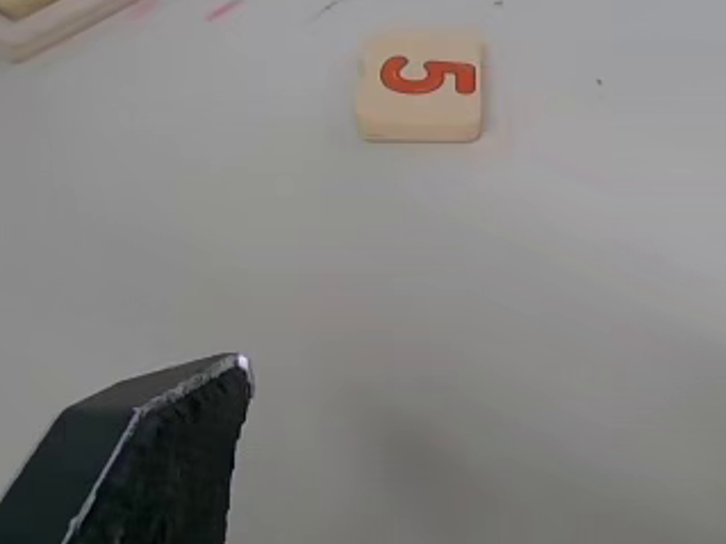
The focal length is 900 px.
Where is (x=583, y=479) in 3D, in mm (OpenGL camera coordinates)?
(32, -31, -127)

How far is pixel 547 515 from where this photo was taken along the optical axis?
0.405 feet

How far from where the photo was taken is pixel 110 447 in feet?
0.233

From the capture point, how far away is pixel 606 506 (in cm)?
12.3

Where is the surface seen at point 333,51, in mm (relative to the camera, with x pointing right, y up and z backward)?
(-7, 51, -214)

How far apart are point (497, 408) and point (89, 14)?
151 millimetres

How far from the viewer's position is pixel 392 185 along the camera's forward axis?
0.180 metres

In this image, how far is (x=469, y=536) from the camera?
0.122 meters

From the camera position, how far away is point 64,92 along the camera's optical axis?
0.683 ft

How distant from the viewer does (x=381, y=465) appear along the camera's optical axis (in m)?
0.131

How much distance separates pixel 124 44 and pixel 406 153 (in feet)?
0.259

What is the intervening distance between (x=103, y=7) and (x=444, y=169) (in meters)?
0.103

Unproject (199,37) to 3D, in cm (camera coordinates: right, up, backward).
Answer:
(-3.9, 5.6, -22.1)

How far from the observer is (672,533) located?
117mm

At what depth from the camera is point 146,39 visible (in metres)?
0.221
